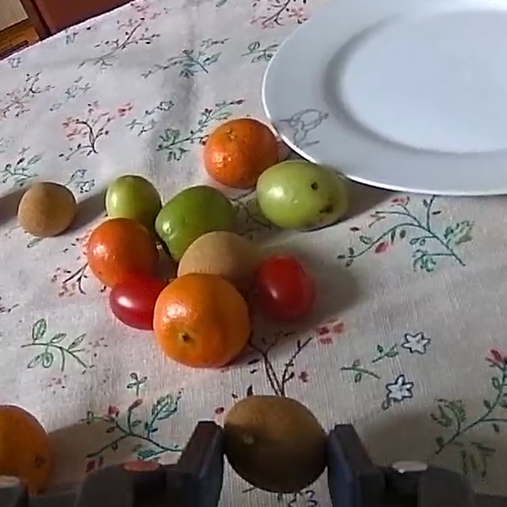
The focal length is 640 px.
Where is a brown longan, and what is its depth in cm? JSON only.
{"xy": [276, 441], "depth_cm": 13.7}
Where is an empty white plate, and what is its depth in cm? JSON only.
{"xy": [470, 78], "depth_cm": 29.3}
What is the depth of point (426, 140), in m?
0.269
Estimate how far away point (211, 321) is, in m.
0.208
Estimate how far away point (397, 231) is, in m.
0.241
